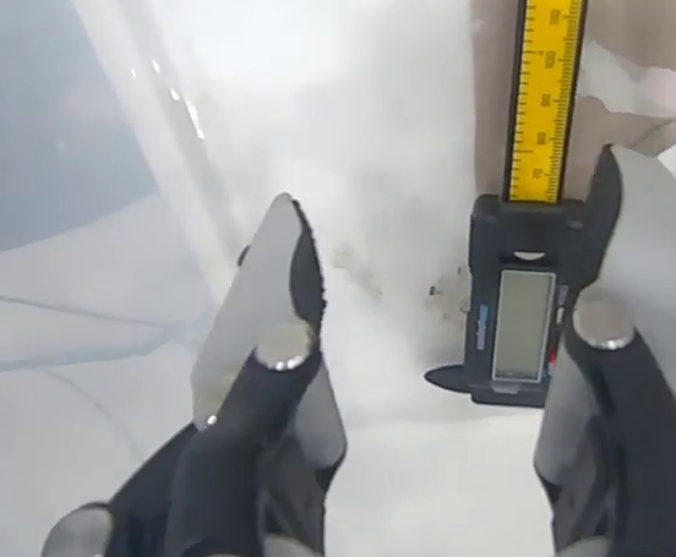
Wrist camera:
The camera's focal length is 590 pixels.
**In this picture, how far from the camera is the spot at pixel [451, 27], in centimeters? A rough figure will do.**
14 cm

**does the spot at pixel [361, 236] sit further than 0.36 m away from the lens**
No

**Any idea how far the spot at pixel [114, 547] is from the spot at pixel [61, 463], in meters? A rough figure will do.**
0.22 m

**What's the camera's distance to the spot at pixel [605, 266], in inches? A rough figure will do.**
4 in

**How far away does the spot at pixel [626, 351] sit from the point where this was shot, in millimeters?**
81 mm

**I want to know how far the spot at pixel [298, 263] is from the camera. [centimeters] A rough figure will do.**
11 cm

